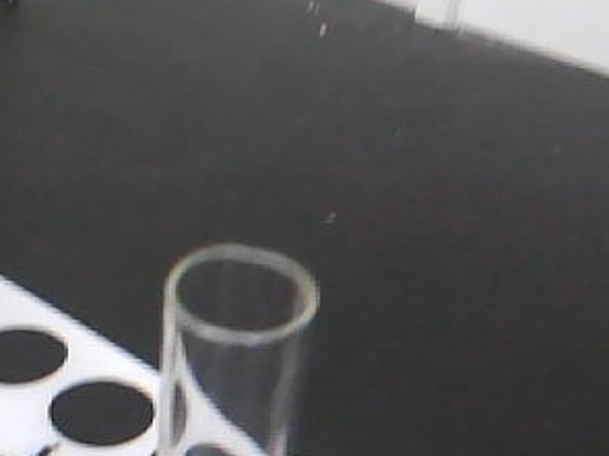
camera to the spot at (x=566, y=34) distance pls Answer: 27 inches
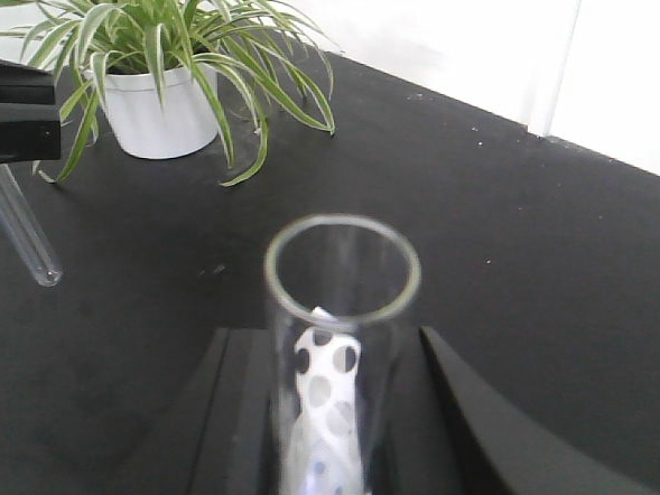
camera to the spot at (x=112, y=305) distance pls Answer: 21 inches
